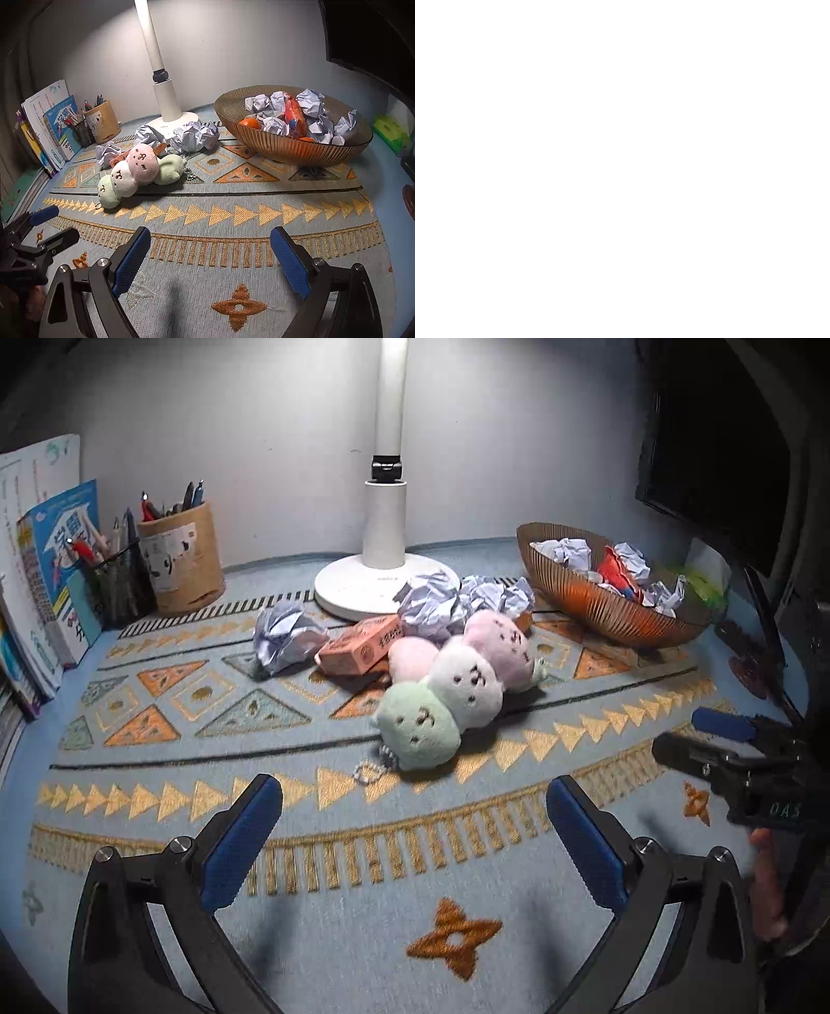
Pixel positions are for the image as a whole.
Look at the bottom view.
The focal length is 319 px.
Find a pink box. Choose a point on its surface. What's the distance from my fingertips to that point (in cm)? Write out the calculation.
Where the fingertips would meet: pixel (410, 768), depth ≈ 13.1 cm
Pink box: pixel (360, 650), depth ≈ 21.0 cm
Forward = object depth − fingertip depth = 21.0 − 13.1 = 7.9 cm
Right of the fingertips ≈ -3.3 cm
Down from the fingertips ≈ -5.8 cm
Total distance = √(forward² + right² + down²) = √(7.9² + (-3.3)² + (-5.8)²) = 10.3 cm
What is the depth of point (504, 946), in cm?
10.7
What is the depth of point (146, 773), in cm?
15.5
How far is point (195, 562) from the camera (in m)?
0.275
